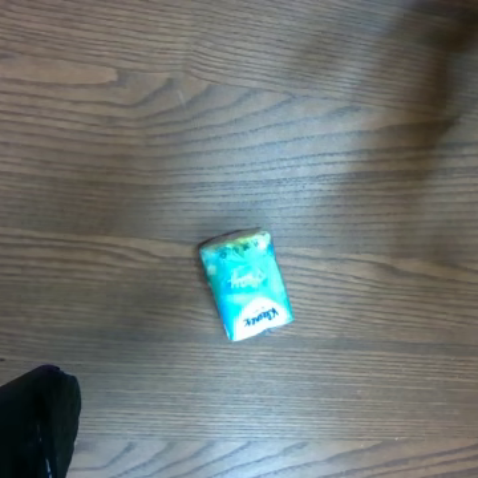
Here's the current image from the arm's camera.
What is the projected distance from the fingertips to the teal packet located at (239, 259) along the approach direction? Approx. 201 millimetres.
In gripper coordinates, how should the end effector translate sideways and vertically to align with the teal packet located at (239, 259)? The in-plane displacement from the gripper axis to the teal packet located at (239, 259) amounts to 28 millimetres left and 76 millimetres down.
